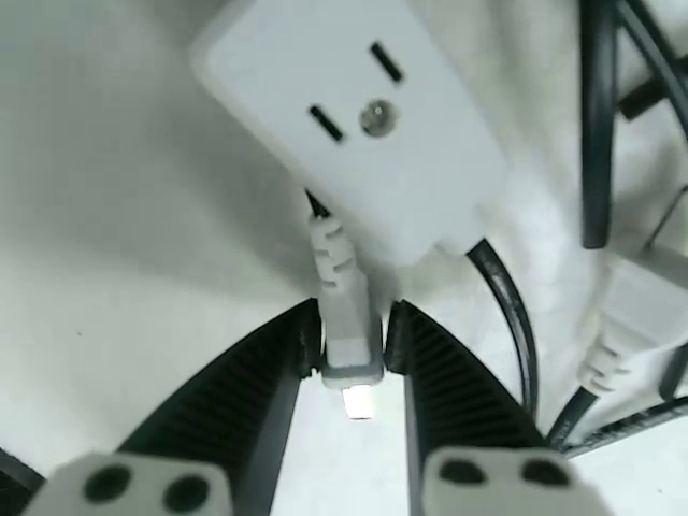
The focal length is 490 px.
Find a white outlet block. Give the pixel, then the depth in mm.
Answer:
[355,119], 72 mm

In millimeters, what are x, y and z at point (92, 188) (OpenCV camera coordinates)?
(-55, -14, 111)

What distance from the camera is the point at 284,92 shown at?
68mm

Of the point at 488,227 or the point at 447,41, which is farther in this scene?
the point at 488,227

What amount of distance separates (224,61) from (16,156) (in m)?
0.070

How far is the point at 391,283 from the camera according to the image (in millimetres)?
121

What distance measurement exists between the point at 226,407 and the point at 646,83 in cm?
9.8

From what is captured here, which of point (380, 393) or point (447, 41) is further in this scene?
point (380, 393)

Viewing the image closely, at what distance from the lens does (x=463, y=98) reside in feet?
0.246

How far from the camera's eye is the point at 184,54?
93 millimetres

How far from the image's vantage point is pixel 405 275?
0.120 m

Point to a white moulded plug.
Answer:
(346, 312)

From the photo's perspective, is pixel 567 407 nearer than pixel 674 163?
No

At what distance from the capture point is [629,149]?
0.098 m

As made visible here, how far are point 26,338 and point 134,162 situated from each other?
0.233ft

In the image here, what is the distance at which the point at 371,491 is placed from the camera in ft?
0.570

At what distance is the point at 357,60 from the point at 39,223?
0.298 feet

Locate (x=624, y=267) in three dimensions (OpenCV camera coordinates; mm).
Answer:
(61, 3, 104)

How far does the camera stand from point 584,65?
0.286 feet
